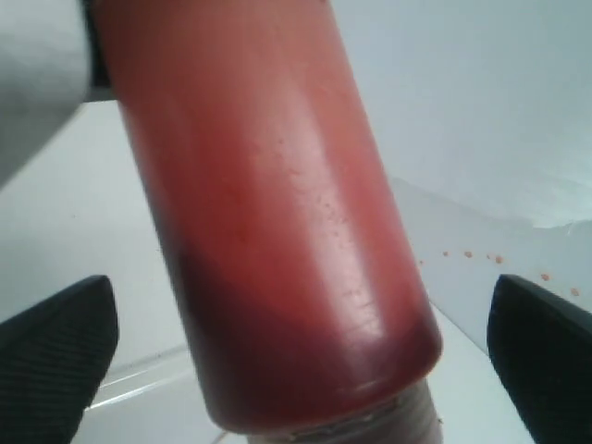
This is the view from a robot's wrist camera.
[INFO] jaw tip to the bottle at x=311, y=328 distance: 3.5 centimeters
